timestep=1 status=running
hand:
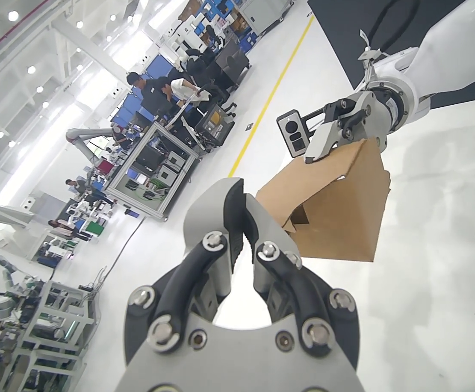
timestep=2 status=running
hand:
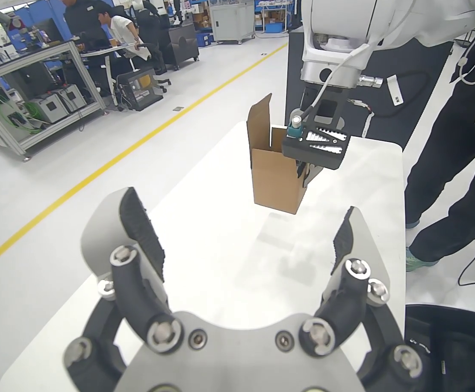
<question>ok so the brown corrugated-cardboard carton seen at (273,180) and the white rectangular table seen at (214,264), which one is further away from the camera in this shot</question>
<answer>The white rectangular table.</answer>
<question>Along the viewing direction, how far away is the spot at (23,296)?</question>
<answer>112 cm.</answer>
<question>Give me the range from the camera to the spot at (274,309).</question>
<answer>36 cm.</answer>
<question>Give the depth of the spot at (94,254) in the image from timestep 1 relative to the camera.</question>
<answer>554 cm.</answer>
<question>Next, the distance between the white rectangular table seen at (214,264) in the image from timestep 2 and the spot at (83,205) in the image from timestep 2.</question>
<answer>163 cm.</answer>
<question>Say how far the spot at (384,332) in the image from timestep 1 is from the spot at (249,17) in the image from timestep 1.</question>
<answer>663 cm.</answer>
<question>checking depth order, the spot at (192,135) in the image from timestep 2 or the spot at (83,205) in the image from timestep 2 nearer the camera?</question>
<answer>The spot at (83,205) in the image from timestep 2.</answer>
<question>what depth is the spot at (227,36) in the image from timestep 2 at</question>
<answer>524 cm.</answer>
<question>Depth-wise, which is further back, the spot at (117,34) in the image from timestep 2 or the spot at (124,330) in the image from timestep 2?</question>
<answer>The spot at (117,34) in the image from timestep 2.</answer>
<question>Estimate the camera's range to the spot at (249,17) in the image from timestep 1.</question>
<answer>496 cm.</answer>
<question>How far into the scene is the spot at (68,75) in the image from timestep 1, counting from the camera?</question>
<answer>628 cm.</answer>
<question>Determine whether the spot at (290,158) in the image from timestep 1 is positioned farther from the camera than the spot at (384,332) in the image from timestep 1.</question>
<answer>Yep.</answer>
